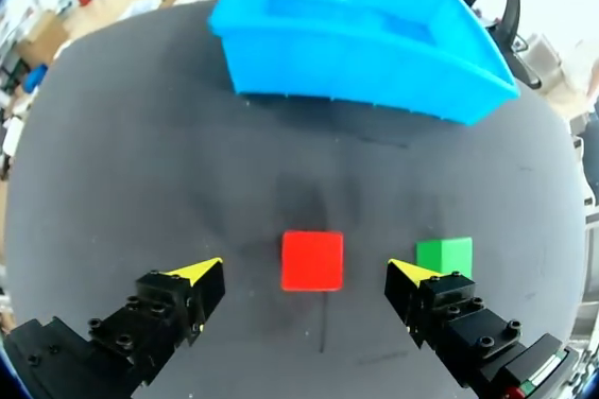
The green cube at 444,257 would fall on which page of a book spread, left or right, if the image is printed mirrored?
Left.
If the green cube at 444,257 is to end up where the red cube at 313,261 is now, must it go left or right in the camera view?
Left.
